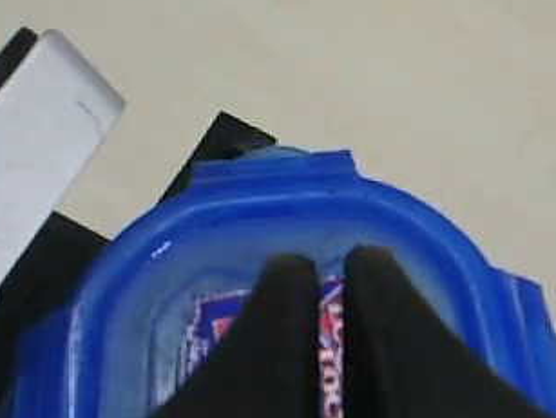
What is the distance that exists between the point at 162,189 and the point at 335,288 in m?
0.244

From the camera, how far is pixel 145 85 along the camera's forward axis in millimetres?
435

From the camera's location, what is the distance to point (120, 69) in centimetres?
44.2

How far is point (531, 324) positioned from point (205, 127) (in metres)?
0.270

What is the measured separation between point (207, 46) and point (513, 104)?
0.154 m

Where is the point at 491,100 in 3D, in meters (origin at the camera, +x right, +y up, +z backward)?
(0.103, 0.052, -0.424)

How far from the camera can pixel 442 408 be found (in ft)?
0.255

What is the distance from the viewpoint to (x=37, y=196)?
0.182 m

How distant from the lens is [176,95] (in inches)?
17.00

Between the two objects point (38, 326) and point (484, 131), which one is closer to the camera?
point (38, 326)

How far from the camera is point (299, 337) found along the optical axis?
0.093m

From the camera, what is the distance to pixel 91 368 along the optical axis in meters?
0.166

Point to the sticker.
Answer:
[334,408]

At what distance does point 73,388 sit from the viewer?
0.534 feet

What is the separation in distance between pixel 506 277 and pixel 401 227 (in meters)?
0.022

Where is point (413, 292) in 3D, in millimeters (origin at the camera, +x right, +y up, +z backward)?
(15, -9, -103)

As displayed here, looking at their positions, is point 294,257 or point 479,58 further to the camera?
point 479,58

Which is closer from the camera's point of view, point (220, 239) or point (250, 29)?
point (220, 239)
